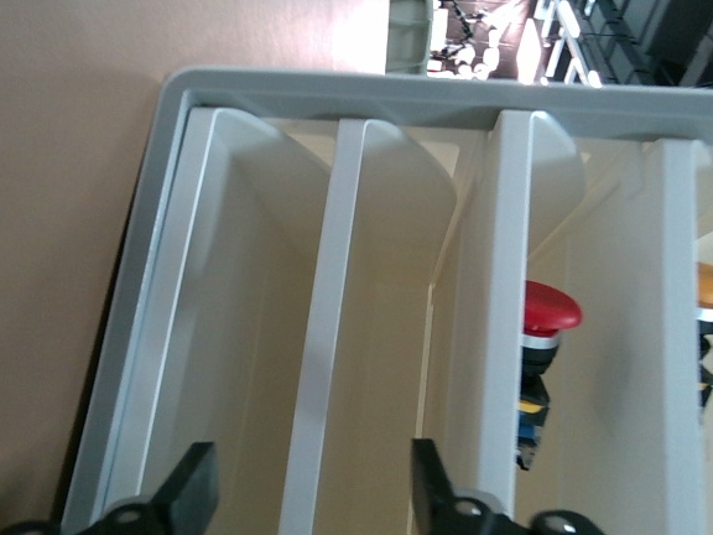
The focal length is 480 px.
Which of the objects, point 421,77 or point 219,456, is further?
point 219,456

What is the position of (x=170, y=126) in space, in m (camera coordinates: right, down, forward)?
(-0.080, -0.061, 0.206)

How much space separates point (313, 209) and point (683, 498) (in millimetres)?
241

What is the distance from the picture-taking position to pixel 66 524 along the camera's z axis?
0.546 ft

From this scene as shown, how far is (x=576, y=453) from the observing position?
0.211 m

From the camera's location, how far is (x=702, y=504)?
6.27 inches

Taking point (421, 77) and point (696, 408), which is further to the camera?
point (421, 77)

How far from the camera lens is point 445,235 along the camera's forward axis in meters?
0.324

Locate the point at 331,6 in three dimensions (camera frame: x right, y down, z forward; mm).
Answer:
(-29, -296, 549)

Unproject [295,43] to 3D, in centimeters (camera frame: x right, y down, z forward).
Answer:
(-5.3, -19.4, 41.9)

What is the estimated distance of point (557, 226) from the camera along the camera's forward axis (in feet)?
0.887

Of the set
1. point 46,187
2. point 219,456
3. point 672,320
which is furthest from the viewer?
point 219,456

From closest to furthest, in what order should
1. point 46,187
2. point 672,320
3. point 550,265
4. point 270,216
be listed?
point 46,187
point 672,320
point 550,265
point 270,216

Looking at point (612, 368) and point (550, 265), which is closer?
point (612, 368)

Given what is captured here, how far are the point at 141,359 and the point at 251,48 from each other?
224 millimetres

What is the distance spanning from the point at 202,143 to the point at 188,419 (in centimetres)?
12.3

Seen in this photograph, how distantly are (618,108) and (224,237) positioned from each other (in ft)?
0.603

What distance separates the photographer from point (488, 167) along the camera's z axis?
0.691 ft

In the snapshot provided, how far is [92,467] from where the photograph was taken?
0.171 meters

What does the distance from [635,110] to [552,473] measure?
161 mm

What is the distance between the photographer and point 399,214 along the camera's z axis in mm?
287

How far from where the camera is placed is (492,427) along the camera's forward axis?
16.3 cm

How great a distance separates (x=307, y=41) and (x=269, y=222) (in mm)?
241
